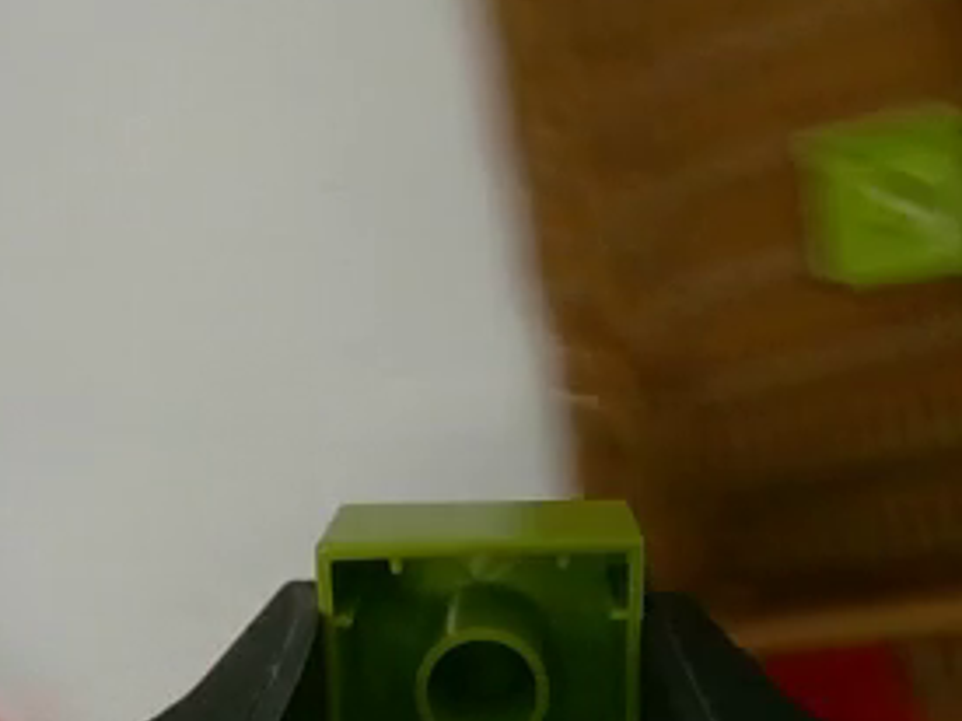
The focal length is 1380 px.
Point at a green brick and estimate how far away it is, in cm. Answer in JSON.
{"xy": [900, 187], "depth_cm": 30.8}
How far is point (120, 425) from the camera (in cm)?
40.9
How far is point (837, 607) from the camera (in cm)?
28.3
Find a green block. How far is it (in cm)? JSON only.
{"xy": [481, 624], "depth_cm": 12.8}
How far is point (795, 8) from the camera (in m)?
0.318
